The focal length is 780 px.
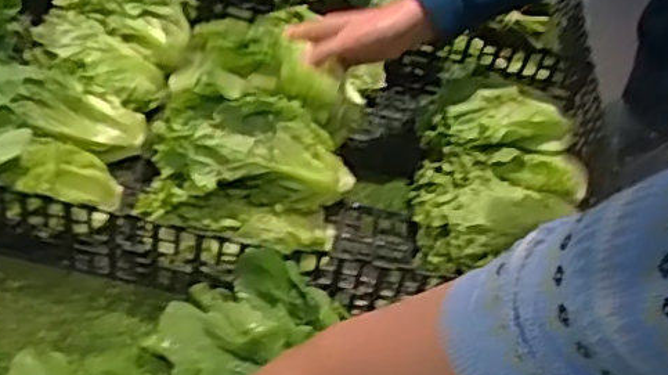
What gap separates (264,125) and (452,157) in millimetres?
255

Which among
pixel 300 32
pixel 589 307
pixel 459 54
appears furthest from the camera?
pixel 459 54

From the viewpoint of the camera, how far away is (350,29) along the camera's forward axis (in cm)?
91.3

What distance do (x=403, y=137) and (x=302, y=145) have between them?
30.7 cm

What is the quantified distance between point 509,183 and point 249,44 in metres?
0.356

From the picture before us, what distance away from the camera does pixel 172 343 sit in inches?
30.58

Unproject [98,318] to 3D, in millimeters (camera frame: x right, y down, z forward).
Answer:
(-245, 137, 811)

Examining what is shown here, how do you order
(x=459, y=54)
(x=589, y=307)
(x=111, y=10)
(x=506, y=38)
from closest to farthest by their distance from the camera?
1. (x=589, y=307)
2. (x=111, y=10)
3. (x=459, y=54)
4. (x=506, y=38)

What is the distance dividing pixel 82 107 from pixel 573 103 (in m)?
0.703

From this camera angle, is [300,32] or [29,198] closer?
[29,198]

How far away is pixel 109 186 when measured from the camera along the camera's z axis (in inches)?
33.60

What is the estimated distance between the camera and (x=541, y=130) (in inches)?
39.57

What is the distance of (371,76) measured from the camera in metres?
1.113

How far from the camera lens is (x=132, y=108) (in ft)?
3.276

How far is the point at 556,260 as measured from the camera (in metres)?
0.315

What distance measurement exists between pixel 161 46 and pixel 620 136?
625 mm

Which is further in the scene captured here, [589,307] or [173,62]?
[173,62]

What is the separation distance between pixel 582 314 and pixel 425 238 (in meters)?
0.643

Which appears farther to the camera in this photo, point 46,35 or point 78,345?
point 46,35

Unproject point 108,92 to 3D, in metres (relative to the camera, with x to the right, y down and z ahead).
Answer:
(-0.271, -0.115, 0.950)

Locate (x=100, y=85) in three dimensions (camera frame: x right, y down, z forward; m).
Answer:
(-0.280, -0.122, 0.947)

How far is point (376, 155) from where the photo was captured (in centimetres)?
109.1

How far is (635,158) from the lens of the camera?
94.0 centimetres
